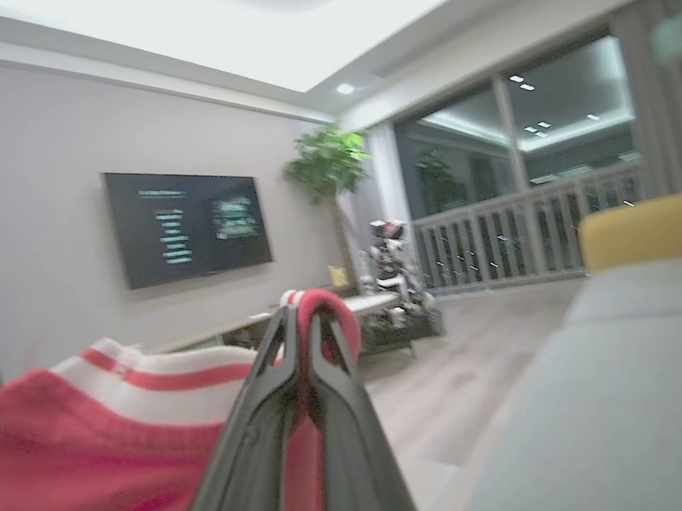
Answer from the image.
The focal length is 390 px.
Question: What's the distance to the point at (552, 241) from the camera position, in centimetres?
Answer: 356.2 centimetres

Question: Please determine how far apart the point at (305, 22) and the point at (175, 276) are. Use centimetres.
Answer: 204.2 centimetres

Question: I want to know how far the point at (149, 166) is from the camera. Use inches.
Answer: 97.4 inches

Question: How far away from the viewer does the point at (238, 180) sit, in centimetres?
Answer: 299.2 centimetres

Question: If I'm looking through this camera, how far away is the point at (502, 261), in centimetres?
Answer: 382.5 centimetres

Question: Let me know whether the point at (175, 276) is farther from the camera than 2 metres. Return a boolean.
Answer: true

